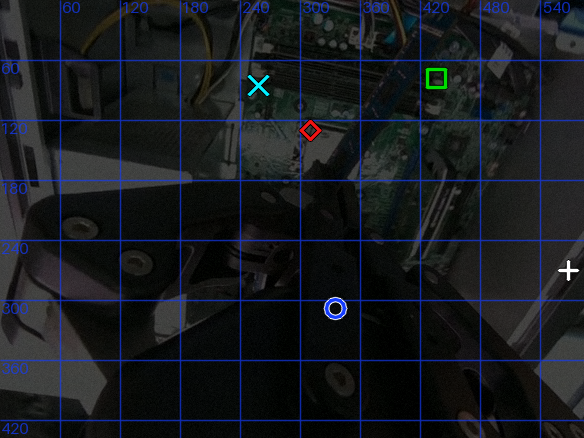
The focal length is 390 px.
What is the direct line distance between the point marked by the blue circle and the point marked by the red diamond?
The point marked by the blue circle and the point marked by the red diamond sit about 0.287 m from each other.

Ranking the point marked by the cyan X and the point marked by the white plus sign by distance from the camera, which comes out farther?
Of the two, the point marked by the cyan X and the point marked by the white plus sign, the farther is the point marked by the cyan X.

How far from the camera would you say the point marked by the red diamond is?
The distance between the camera and the point marked by the red diamond comes out to 0.351 m.

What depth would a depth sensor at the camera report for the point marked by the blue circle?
From where the picture was taken, the point marked by the blue circle is about 0.081 m away.

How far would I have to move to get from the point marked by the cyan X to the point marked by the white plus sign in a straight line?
A straight line from the point marked by the cyan X to the point marked by the white plus sign would be 0.267 m long.

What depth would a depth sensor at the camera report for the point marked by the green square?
The point marked by the green square is at a depth of 0.308 m.

